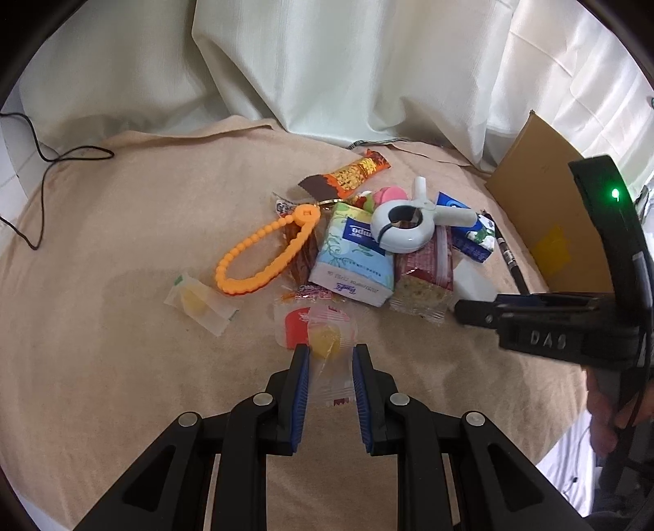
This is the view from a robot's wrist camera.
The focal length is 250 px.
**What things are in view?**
Snack packets, small boxes, an orange beaded loop, a white ring-shaped item, a pen-like item, cardboard, cloth, a curtain, a black cable, gripper jaws

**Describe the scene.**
A pile of small packets and other items sits on a beige cloth, with a pale curtain behind it. Two black gripper jaws reach in from the bottom, and another black device and part of a hand are on the right. A cardboard piece stands near the back right.

**distance from the beige cloth at [122, 367] to the white clip at [408, 228]? Roughly is fine.**
8 inches.

**What's the depth of the orange chocolate bar at [348, 177] in this frame? Roughly is fine.**
8 inches.

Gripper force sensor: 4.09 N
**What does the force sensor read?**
4.09 N

**Can you tell how far the spot at [506, 146] is from the camera? Roughly is fine.**
13 inches.

**how far between the point at [294, 326] and the orange chocolate bar at [348, 177]
Roughly is fine.**
6 inches.

